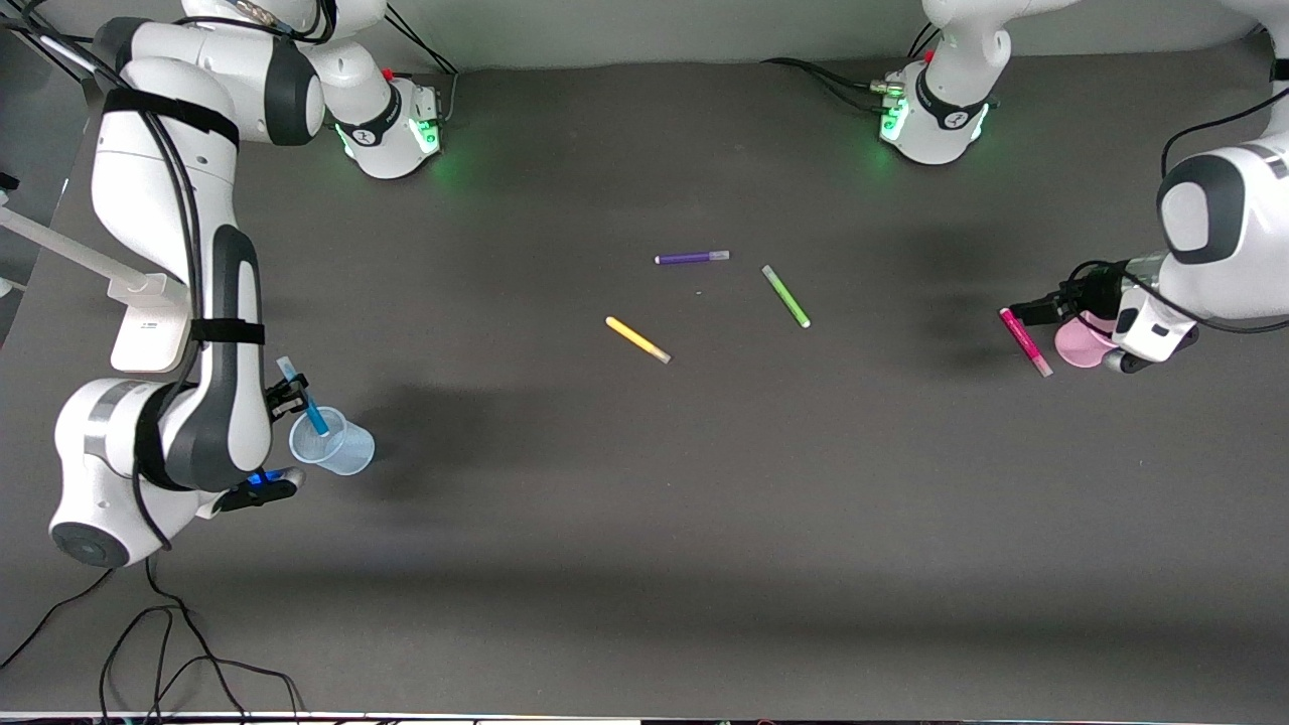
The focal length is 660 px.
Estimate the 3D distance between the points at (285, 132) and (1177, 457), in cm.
132.2
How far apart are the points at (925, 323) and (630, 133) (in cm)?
64.8
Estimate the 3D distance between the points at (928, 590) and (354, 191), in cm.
121.7
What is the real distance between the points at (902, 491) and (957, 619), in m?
0.192
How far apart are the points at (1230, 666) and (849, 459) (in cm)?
57.3
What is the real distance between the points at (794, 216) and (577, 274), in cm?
40.9
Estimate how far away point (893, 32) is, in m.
1.282
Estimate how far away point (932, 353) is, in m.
1.100
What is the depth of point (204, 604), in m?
1.004
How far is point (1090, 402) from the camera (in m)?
1.052
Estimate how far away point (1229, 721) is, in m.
0.891
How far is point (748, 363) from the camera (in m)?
1.107
